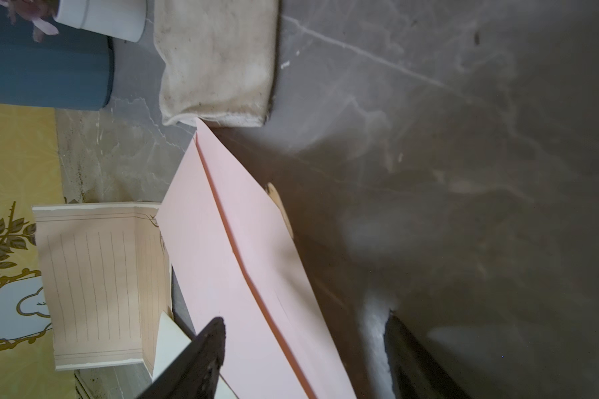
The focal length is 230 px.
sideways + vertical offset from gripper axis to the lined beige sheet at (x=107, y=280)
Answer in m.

Go 0.233 m left and 0.111 m down.

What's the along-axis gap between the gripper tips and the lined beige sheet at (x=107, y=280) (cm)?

Still 13.7 cm.

